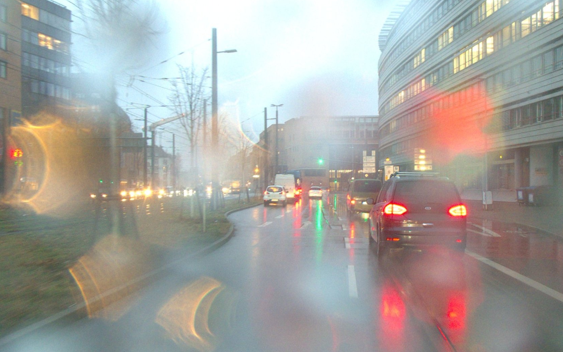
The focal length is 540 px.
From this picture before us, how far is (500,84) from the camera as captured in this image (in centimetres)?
4529

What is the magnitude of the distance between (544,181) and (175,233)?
116 ft

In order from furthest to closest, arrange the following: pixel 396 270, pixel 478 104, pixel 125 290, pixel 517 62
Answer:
pixel 478 104 → pixel 517 62 → pixel 396 270 → pixel 125 290

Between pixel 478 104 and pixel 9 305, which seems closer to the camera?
pixel 9 305

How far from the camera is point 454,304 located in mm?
10395

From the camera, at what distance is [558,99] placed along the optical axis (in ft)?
121

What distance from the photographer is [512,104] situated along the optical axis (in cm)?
4314

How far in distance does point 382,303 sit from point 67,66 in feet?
23.8

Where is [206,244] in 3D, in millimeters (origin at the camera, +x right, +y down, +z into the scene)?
(-1732, 1498, 12578)

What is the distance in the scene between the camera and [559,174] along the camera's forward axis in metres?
36.9

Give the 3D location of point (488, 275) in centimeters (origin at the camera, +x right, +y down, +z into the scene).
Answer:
(390, 178, 1014)

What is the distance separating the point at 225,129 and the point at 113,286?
26543mm

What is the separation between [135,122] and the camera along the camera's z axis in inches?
409

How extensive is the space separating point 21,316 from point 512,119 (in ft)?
143

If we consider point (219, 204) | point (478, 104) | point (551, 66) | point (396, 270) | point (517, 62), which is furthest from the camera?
point (478, 104)

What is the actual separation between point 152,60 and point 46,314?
643 centimetres

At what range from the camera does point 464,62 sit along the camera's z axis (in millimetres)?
53659

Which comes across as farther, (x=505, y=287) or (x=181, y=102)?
(x=181, y=102)

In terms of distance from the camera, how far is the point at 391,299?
34.7ft

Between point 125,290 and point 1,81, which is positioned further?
point 1,81

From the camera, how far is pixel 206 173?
15.5m

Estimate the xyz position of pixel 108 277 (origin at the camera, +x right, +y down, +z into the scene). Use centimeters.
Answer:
(-256, 144, 816)

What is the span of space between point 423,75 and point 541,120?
17546 millimetres
